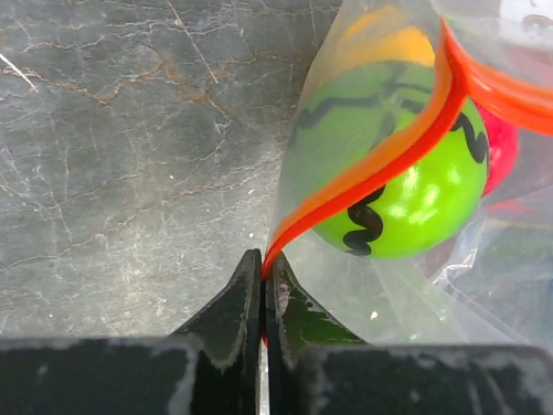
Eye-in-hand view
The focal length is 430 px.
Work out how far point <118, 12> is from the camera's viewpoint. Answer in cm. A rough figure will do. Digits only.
20
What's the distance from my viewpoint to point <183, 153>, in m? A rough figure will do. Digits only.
0.23
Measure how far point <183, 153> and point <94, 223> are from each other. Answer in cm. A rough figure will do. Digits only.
6
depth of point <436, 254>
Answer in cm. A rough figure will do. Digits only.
37
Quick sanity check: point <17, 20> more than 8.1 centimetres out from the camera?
yes
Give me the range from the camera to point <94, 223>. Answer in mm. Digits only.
214
